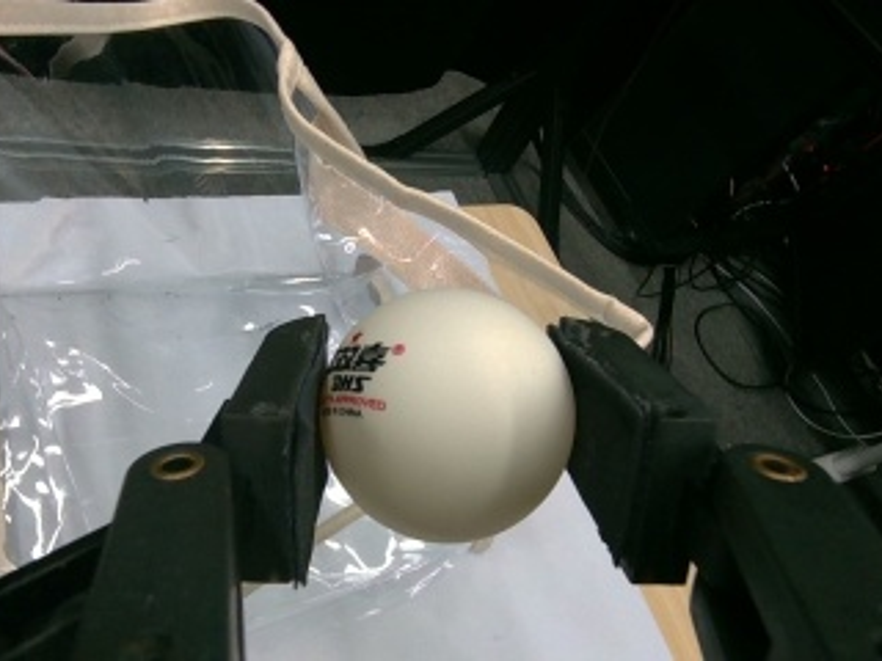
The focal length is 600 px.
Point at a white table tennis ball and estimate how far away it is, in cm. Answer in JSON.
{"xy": [447, 414], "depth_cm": 8.0}
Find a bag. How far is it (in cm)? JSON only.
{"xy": [103, 199], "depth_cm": 38.7}
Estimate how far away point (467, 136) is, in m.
1.542
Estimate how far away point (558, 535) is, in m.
0.374
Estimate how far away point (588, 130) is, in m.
1.416
